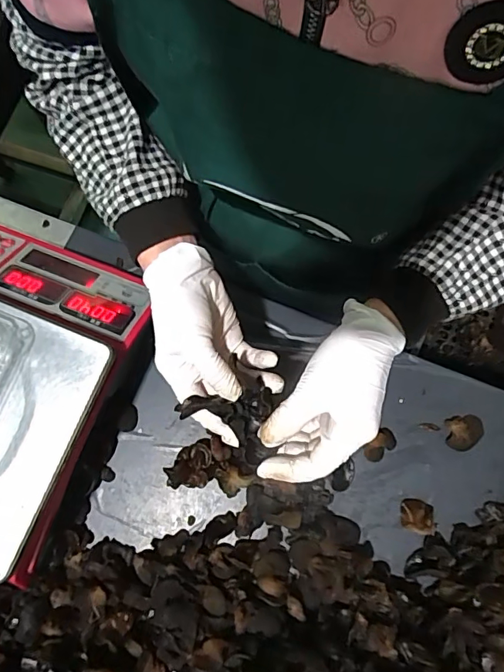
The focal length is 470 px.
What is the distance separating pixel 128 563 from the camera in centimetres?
48.4

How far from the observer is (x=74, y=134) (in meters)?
0.379

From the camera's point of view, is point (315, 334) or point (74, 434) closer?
point (74, 434)

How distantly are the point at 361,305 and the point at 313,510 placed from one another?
0.770 feet

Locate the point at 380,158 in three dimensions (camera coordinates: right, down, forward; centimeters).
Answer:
(7.0, -9.7, 25.8)

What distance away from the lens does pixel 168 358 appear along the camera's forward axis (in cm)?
37.8

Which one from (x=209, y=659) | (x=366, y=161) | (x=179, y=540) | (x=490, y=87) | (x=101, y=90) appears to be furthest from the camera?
(x=179, y=540)

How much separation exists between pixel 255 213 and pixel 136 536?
1.155 feet

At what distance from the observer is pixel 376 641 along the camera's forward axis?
406 mm

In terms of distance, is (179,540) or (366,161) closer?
(366,161)

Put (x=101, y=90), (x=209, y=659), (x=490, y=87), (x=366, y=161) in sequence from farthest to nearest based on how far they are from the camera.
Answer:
(x=209, y=659) → (x=101, y=90) → (x=366, y=161) → (x=490, y=87)

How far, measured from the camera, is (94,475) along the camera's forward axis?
0.496 m

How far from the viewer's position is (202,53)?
0.236 m

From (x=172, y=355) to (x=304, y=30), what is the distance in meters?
0.237

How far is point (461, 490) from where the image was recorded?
1.615ft

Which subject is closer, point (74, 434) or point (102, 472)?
point (74, 434)

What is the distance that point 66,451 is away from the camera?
1.366 ft

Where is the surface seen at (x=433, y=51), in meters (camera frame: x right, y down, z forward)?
(0.078, -0.122, 0.203)

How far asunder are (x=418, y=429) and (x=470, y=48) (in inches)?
15.17

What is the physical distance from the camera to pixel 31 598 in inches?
17.32

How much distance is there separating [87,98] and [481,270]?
1.070ft

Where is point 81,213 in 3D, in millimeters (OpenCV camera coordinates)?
(-479, -344, 1324)

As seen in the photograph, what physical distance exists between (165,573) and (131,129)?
0.396 m
